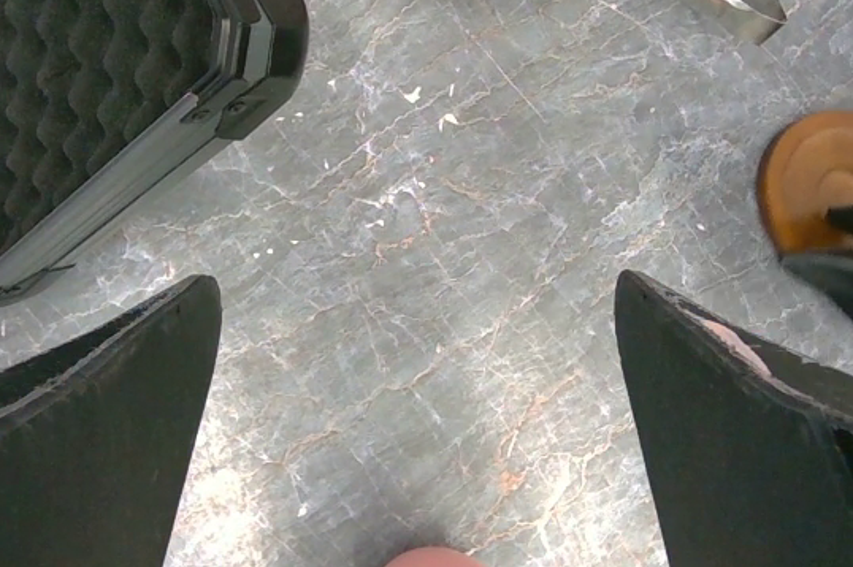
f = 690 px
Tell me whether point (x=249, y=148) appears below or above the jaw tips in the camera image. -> above
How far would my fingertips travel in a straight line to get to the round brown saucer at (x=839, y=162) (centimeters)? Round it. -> ~36 cm
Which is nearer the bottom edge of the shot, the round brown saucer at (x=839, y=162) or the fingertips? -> the fingertips
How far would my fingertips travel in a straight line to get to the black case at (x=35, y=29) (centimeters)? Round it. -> ~21 cm
